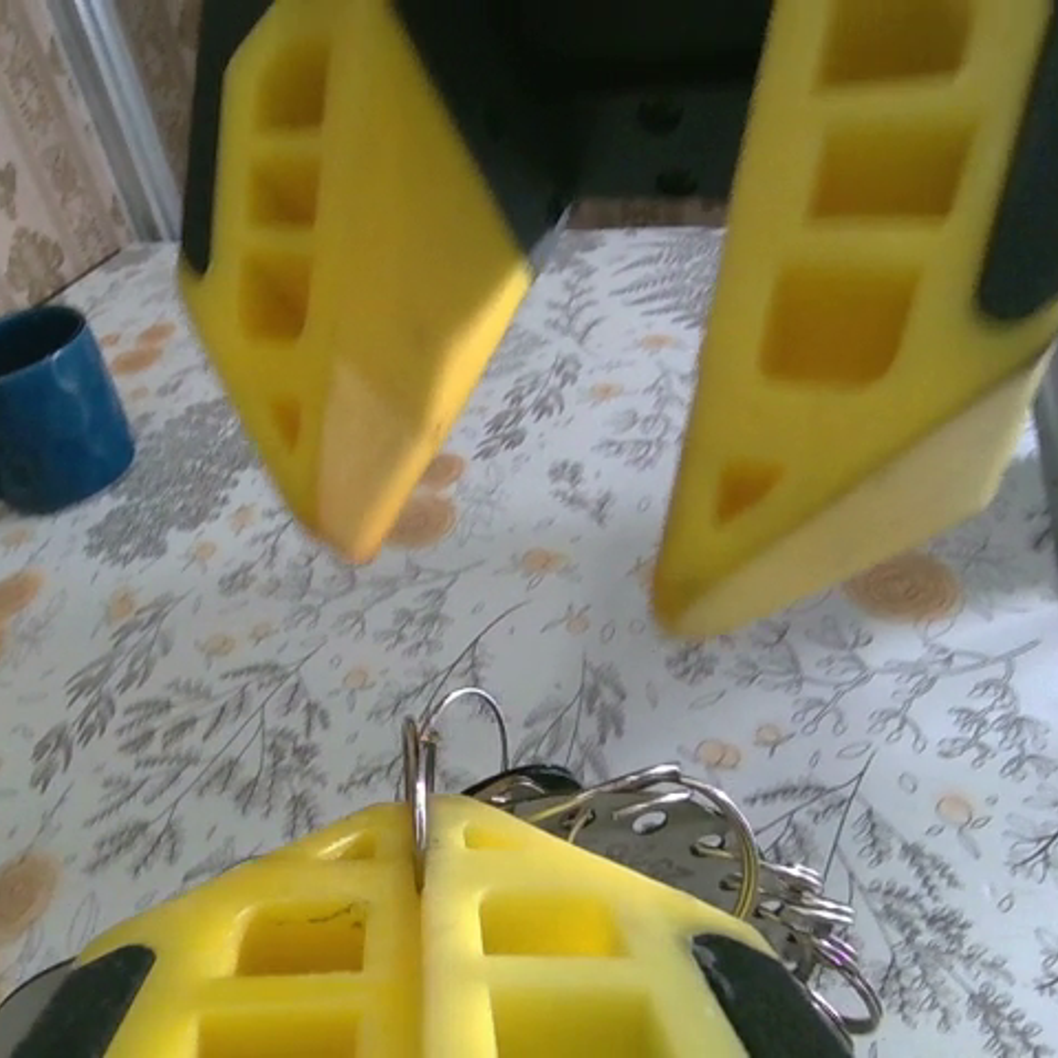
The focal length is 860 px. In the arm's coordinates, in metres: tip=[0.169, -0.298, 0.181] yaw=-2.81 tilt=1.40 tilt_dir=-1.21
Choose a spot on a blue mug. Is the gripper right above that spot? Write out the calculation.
Blue mug: at (25, 386)
Going straight down, the gripper lands: below the picture
Gap right in the picture ≈ -0.208 m
Gap up in the picture ≈ 0.327 m
Picture right, in the arm's axes = (cos(yaw), sin(yaw)) = (cos(-2.81), sin(-2.81)) = (-0.946, -0.326)
Picture up, in the arm's axes = (-sin(yaw), cos(yaw)) = (0.326, -0.946)
Move = gap right × picture right + gap up × picture up = -0.208 × (-0.946, -0.326) + 0.327 × (0.326, -0.946) = (0.303, -0.242) m
Target = tip + move = (0.169, -0.298) + (0.303, -0.242) = (0.472, -0.540) m
Length of the move = √(0.303² + (-0.242)²) = 0.388 m
Lined up (within 0.02 m)? 0.388 ≥ 0.02, so no
